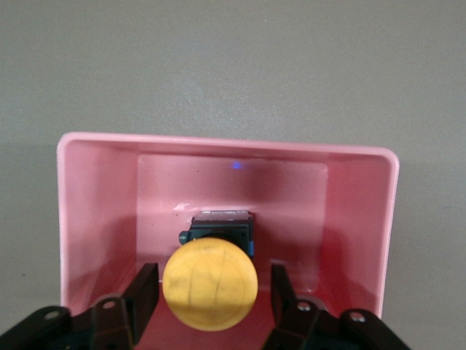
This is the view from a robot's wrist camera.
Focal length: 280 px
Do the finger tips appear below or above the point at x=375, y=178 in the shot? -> In the shot, the finger tips are below the point at x=375, y=178.
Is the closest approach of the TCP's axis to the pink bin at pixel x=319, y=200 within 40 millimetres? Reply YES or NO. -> NO
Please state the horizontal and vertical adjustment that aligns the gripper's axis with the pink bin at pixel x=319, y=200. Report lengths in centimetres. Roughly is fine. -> It's 7 centimetres right and 4 centimetres up.
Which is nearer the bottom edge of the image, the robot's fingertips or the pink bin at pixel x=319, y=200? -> The robot's fingertips are closer to the bottom edge than the pink bin at pixel x=319, y=200.
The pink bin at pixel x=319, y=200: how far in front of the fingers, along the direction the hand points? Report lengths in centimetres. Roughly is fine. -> Still 3 centimetres.
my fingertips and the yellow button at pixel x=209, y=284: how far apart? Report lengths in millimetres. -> approx 57 millimetres
